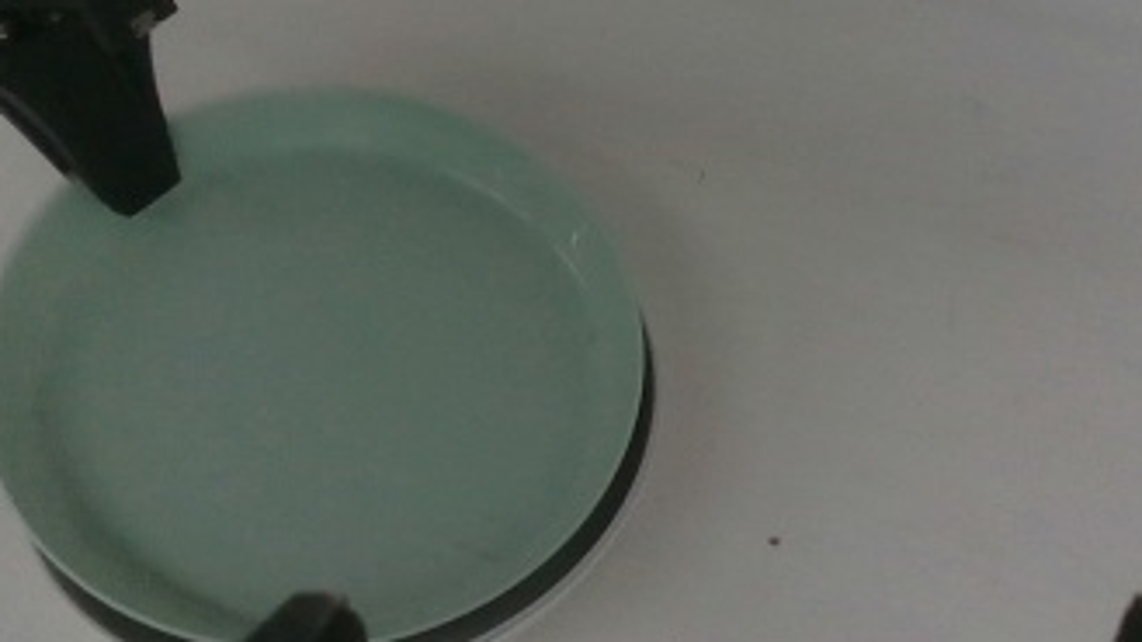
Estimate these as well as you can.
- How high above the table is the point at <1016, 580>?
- 0.000 m
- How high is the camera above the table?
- 0.394 m
